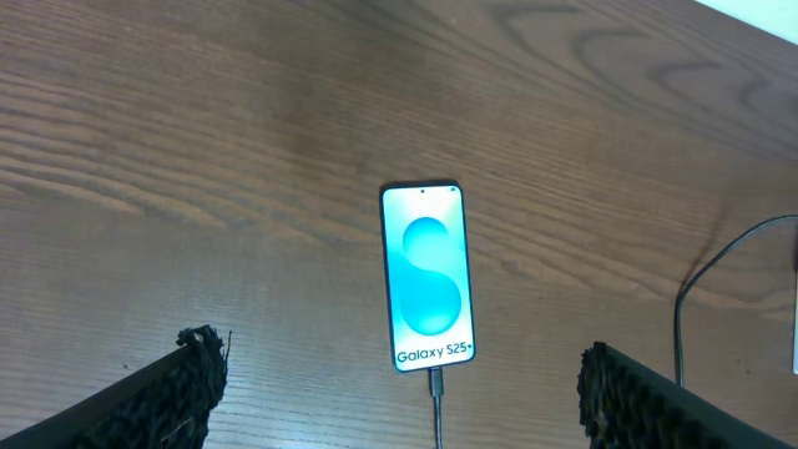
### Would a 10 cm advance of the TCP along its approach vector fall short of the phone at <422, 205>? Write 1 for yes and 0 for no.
1

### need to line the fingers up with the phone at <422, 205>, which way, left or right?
Right

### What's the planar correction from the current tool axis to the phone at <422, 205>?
1.7 cm right, then 6.8 cm down

